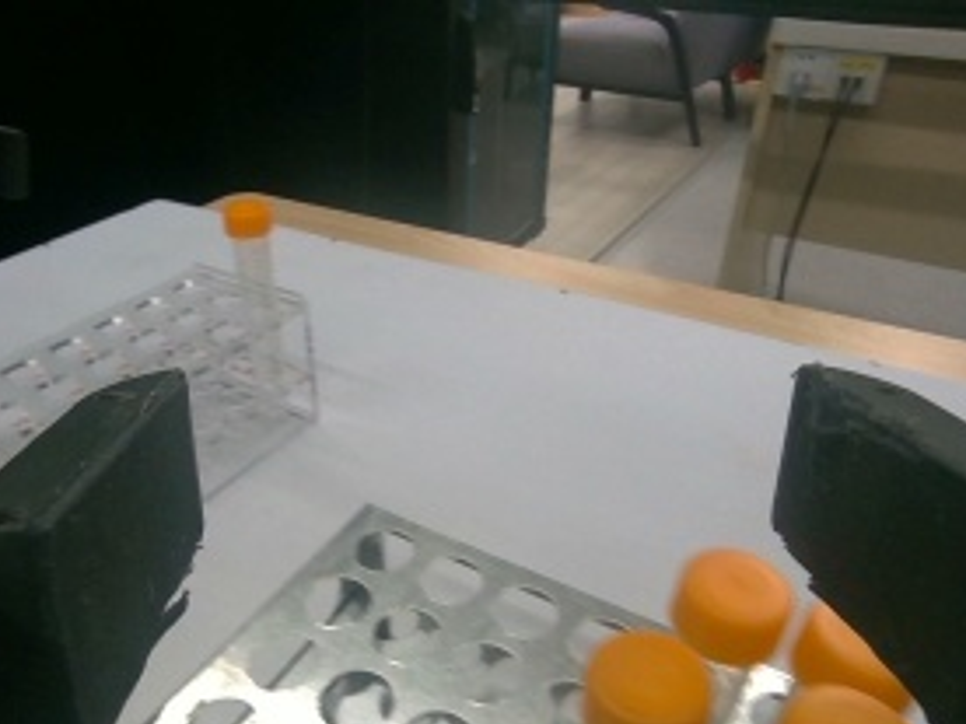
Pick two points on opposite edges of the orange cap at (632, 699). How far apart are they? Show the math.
Real size ≈ 1.9 cm
Edges: (586, 699), (708, 699)
Size in pixels = 708 − 586 = 122 px
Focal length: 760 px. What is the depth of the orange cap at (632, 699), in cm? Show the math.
Depth = focal length × real size ÷ size in pixels = 760 × 1.9 ÷ 122 = 11.8 cm
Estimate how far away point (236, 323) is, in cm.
35.8
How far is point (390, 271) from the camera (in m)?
0.571
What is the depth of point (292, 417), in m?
0.405
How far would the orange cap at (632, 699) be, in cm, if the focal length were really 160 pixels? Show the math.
Depth = focal length × real size ÷ size in pixels = 160 × 1.9 ÷ 122 = 2.5 cm
